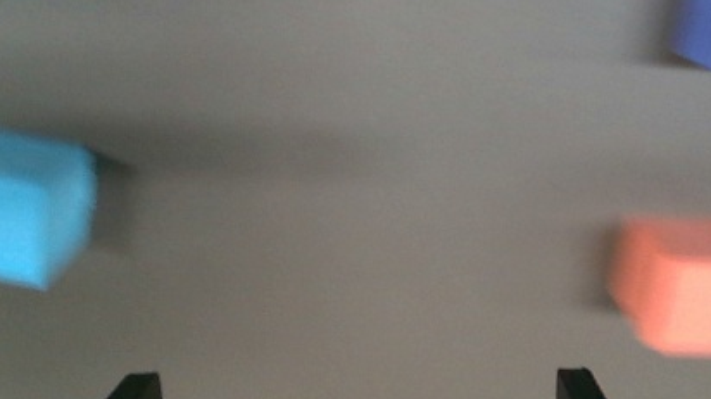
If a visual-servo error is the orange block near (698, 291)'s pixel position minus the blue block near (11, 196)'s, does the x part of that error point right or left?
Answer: Right
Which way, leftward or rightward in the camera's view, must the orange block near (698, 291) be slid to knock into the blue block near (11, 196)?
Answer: Leftward
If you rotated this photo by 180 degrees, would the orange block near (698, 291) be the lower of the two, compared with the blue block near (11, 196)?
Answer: No
